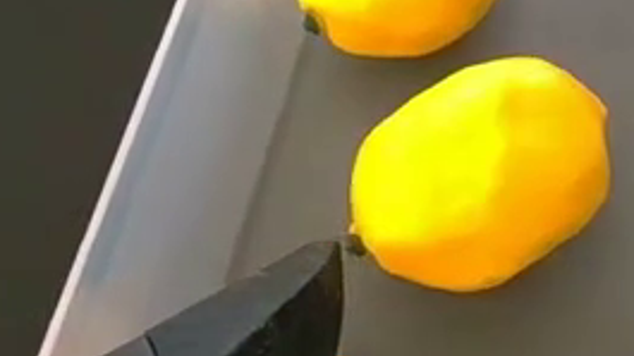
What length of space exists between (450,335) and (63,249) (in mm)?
109

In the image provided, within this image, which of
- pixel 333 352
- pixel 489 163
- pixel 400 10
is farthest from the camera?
pixel 400 10

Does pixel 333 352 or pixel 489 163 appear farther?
pixel 489 163

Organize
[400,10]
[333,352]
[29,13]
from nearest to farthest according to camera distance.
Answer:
[333,352], [400,10], [29,13]

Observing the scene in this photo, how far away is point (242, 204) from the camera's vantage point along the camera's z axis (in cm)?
22.4

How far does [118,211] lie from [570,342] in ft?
0.381

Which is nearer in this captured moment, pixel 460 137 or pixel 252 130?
pixel 460 137

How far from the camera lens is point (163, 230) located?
184 millimetres

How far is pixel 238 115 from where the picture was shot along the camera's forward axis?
20.9cm

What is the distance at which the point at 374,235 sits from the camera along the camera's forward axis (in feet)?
0.585

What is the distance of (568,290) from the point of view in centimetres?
20.3

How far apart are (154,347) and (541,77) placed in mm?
128

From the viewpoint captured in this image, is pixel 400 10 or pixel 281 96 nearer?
pixel 400 10

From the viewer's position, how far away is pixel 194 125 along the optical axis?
0.615 feet

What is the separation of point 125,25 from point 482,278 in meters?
0.141

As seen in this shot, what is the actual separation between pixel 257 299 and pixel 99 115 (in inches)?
6.66

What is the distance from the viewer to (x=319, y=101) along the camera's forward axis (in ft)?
0.764

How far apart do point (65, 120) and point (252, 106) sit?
0.062 meters

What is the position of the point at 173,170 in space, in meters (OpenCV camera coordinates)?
(-0.030, -0.002, 0.182)

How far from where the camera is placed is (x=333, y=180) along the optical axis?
0.738 ft

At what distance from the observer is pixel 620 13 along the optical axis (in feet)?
0.735

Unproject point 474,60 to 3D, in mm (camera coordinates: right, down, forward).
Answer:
(47, -35, 227)

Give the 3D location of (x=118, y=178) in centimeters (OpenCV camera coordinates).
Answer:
(-3.7, 0.0, 16.2)
